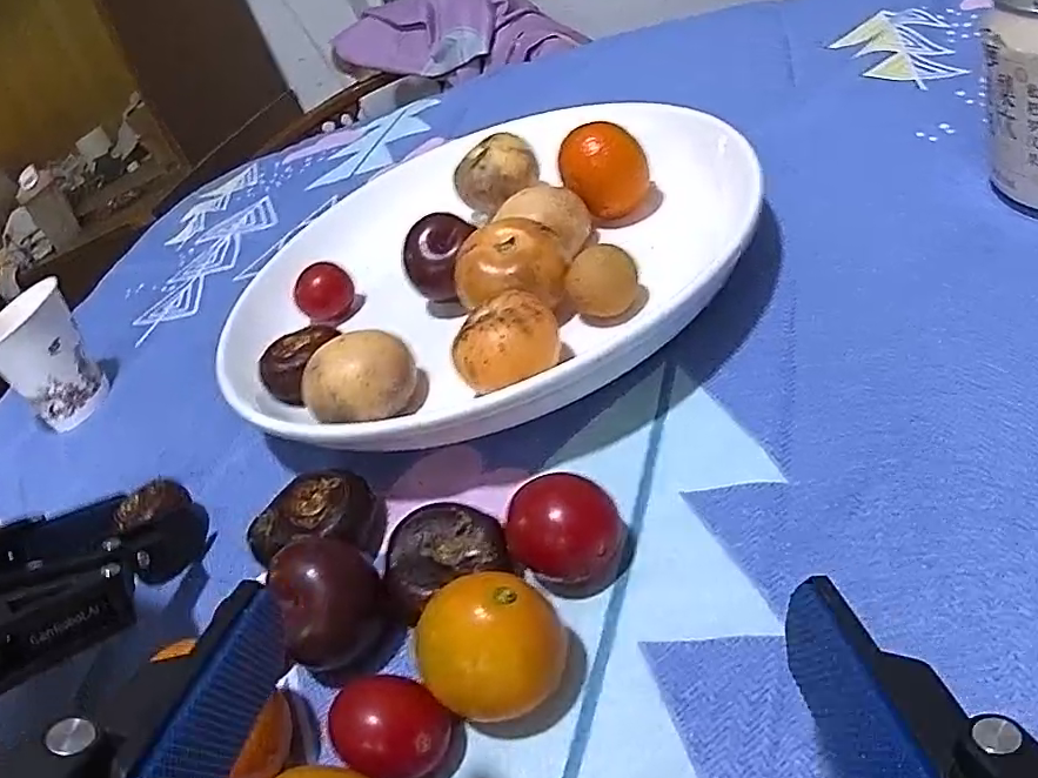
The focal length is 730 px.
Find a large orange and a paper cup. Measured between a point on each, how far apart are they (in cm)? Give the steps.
Large orange: at (602, 162), depth ≈ 30.9 cm
Paper cup: at (34, 342), depth ≈ 37.0 cm
Offset in the image plane ≈ 34.8 cm
Depth offset = 37.0 - 30.9 = 6.1 cm
Distance = √(offset in the image plane² + depth offset²) = √(34.8² + 6.1²) = 35.3 cm
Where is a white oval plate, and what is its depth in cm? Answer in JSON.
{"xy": [707, 173], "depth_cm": 31.5}
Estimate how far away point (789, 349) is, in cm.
24.5
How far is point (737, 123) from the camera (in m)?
0.387
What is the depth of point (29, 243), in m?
1.215
